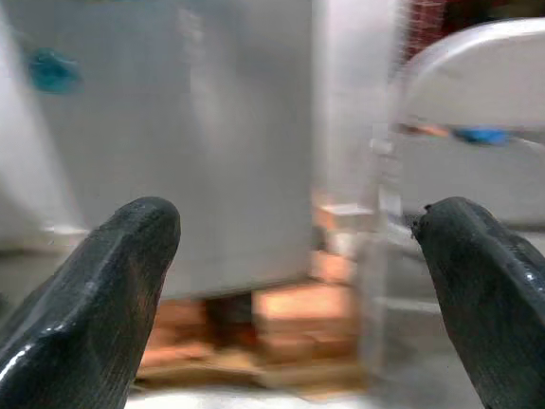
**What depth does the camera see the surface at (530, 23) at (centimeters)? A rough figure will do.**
47

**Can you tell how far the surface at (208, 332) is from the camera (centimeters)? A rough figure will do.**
93

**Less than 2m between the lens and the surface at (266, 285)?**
yes

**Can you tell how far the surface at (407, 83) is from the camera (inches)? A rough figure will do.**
22

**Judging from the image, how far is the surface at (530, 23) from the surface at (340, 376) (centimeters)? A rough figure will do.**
73

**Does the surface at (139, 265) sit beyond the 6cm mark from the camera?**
yes

